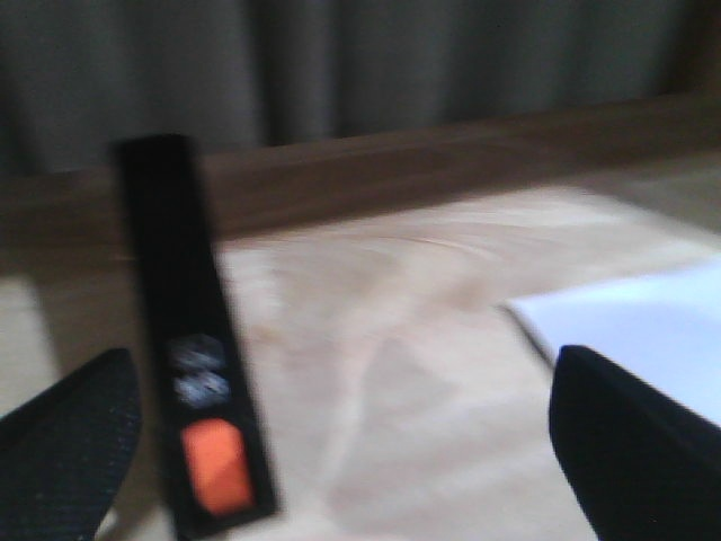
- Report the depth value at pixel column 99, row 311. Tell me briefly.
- Looking through the camera, pixel column 99, row 311 is about 27.6 cm away.
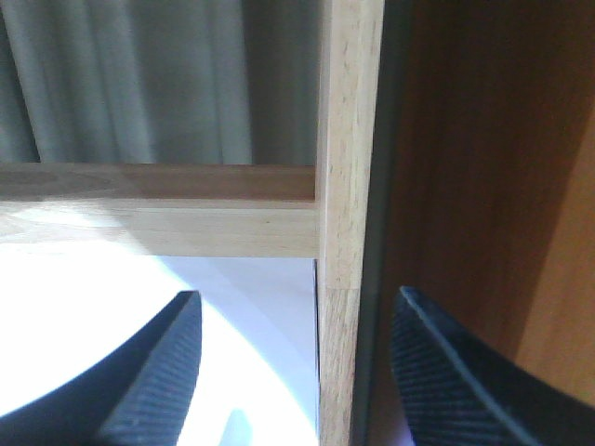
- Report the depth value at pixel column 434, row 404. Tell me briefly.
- Looking through the camera, pixel column 434, row 404 is about 8.8 cm away.
